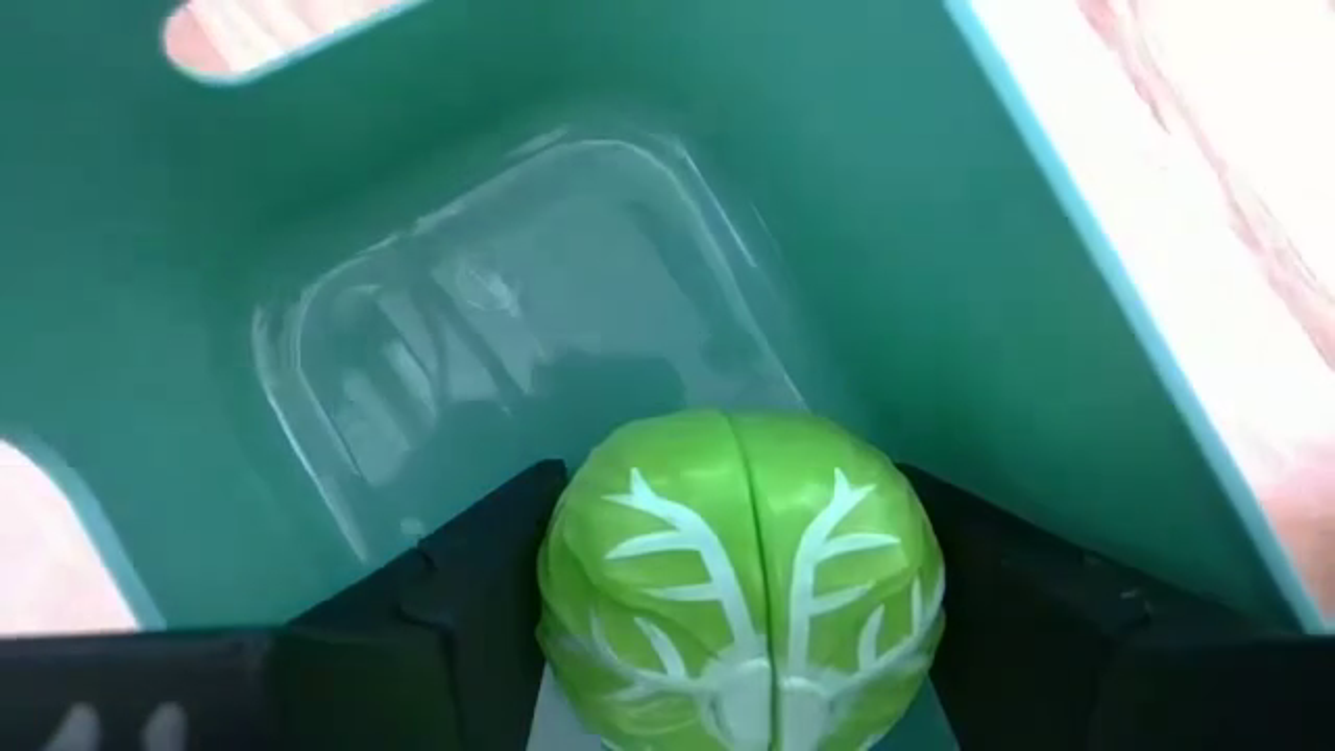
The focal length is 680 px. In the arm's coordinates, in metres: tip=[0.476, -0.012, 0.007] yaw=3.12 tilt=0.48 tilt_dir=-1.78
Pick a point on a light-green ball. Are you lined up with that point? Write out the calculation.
Light-green ball: at (743, 580)
Where the gripper would land: (735, 499)
Error right in the picture ≈ -0.006 m
Error up in the picture ≈ -0.006 m
Picture right, in the arm's axes = (cos(yaw), sin(yaw)) = (cos(3.12), sin(3.12)) = (-1.000, 0.022)
Picture up, in the arm's axes = (-sin(yaw), cos(yaw)) = (-0.022, -1.000)
Move = error right × picture right + error up × picture up = -0.006 × (-1.000, 0.022) + (-0.006) × (-0.022, -1.000) = (0.006, 0.006) m
Target = tip + move = (0.476, -0.012) + (0.006, 0.006) = (0.482, -0.006) m
Distance to move = √(0.006² + 0.006²) = 0.008 m
Lined up (within 0.02 m)? 0.008 < 0.02, so yes
